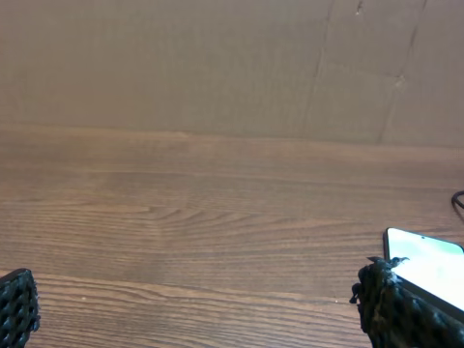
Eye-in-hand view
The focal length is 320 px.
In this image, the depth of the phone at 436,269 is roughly 31.4 centimetres.
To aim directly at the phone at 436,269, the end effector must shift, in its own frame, down.
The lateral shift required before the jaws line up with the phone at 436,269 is 25.0 centimetres right.
